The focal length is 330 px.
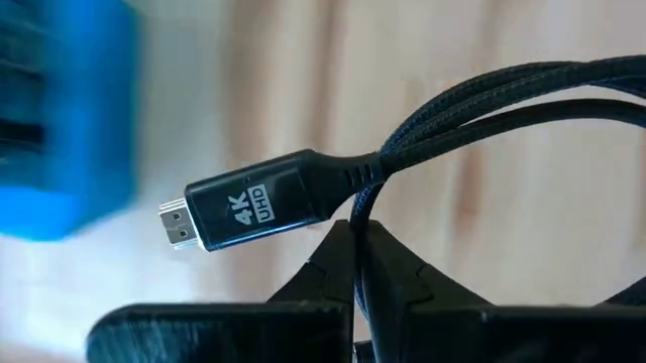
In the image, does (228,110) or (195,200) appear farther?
(228,110)

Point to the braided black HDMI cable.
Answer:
[424, 132]

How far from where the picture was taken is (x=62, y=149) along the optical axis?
21.2 centimetres

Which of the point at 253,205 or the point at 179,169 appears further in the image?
the point at 179,169

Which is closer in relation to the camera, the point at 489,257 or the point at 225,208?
the point at 225,208

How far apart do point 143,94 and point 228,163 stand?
0.300 ft

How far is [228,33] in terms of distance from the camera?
23.7 centimetres

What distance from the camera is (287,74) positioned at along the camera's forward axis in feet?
0.757

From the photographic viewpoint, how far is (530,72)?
0.084 metres

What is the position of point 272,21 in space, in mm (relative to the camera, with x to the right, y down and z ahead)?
(-37, -115, 229)

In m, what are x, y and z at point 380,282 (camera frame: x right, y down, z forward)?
(0.012, 0.022, 0.073)

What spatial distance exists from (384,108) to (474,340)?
0.639ft

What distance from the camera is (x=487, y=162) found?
0.683 feet

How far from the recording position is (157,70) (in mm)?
253

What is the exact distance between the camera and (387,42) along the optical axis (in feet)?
0.701

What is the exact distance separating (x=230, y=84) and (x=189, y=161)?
69 millimetres

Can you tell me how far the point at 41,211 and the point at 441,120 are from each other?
271 millimetres

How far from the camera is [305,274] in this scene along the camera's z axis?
6.8cm
